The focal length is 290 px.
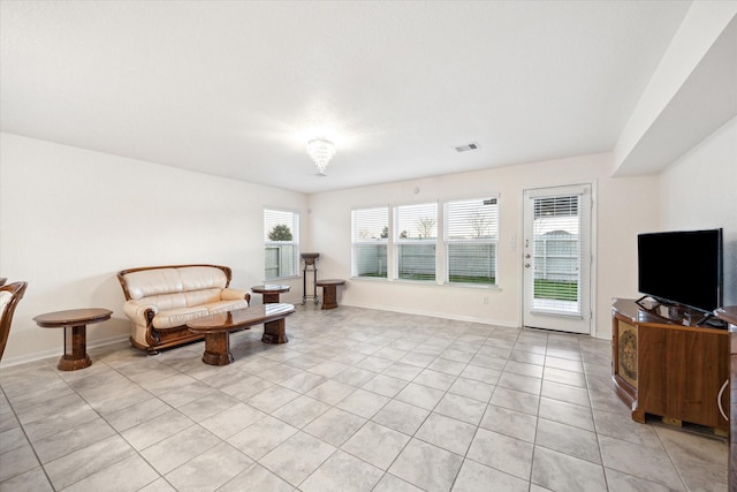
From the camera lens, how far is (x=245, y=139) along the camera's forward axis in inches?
134

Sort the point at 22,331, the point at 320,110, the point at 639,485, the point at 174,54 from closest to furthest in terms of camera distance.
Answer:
the point at 639,485
the point at 174,54
the point at 320,110
the point at 22,331

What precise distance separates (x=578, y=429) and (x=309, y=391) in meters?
2.05

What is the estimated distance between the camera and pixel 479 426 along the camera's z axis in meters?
2.06

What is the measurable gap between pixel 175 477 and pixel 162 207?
3.95 meters

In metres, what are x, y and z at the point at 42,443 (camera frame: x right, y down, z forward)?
(-2.14, 1.29, 1.91)

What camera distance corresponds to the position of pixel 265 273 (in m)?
5.93

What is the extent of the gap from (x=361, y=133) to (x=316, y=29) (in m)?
1.51

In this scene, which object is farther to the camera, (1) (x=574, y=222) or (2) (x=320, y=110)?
(1) (x=574, y=222)

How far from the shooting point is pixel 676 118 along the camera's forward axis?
80.4 inches

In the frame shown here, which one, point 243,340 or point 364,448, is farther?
point 243,340

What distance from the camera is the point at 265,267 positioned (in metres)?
5.94

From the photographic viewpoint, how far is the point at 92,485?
1559 mm

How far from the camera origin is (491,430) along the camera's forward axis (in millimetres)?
2016

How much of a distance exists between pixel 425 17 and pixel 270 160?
312cm

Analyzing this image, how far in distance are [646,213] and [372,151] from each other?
3547 millimetres

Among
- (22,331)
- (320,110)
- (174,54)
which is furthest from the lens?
(22,331)

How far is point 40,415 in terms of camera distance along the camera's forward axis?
7.30ft

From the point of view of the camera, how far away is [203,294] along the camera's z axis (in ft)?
14.5

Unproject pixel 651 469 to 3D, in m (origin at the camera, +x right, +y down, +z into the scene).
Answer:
(1.59, 1.26, 1.64)

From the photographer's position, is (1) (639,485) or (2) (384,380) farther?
(2) (384,380)

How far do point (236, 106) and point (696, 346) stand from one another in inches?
154

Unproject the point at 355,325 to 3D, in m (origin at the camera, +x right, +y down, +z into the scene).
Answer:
(-0.21, 1.28, 4.70)
